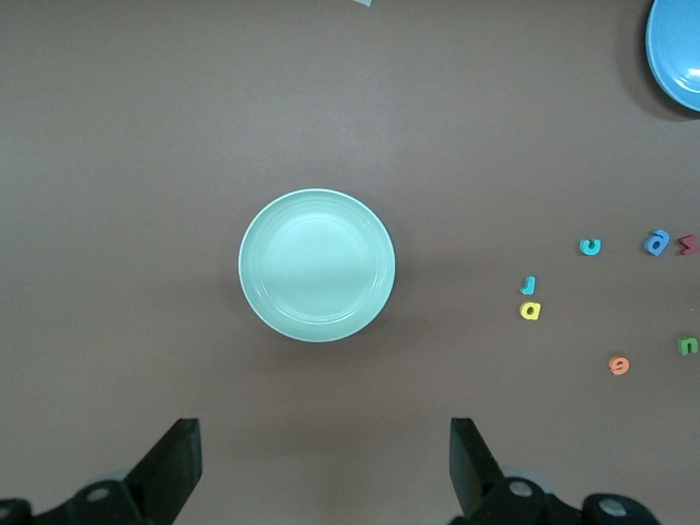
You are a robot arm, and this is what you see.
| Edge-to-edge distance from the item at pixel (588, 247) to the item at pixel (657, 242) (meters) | 0.061 |
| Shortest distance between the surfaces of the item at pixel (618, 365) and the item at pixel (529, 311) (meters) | 0.130 |
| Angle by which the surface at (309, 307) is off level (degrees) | 5 |
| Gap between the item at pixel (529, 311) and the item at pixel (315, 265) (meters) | 0.184 |
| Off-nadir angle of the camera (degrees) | 9 |
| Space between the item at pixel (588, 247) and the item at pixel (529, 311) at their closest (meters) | 0.088 |
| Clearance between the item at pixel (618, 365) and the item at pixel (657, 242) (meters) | 0.150 |
